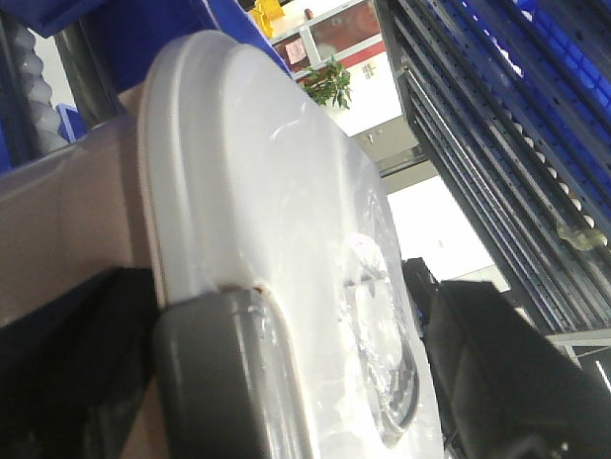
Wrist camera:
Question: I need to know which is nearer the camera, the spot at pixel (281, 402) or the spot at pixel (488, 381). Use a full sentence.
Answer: When the spot at pixel (281, 402) and the spot at pixel (488, 381) are compared by distance to the camera, the closer is the spot at pixel (488, 381).

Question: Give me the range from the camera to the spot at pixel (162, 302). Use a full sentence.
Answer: Relative to the camera, the spot at pixel (162, 302) sits at a depth of 3.9 in.

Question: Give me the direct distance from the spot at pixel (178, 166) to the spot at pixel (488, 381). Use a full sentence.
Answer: The straight-line distance between the spot at pixel (178, 166) and the spot at pixel (488, 381) is 2.9 in.

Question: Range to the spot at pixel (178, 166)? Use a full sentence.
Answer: From the viewpoint of this photo, the spot at pixel (178, 166) is 4.2 in away.

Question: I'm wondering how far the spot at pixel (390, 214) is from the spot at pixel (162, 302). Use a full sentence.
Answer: The direct distance between the spot at pixel (162, 302) and the spot at pixel (390, 214) works out to 6.8 in.

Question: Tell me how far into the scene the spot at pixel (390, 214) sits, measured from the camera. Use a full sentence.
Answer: Seen from the camera, the spot at pixel (390, 214) lies at a depth of 10.0 in.

